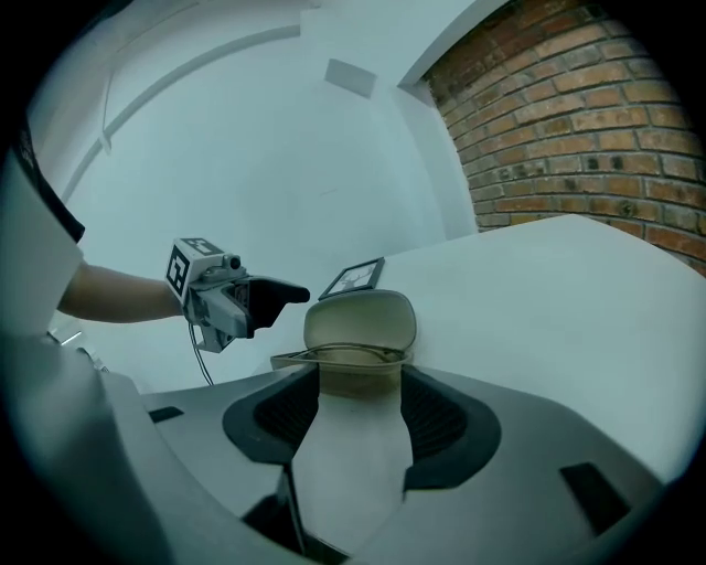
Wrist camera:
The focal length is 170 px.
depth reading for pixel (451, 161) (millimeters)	576
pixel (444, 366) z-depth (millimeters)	148
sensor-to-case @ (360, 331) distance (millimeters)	209
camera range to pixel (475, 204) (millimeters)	614
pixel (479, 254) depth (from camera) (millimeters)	318
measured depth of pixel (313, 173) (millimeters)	594
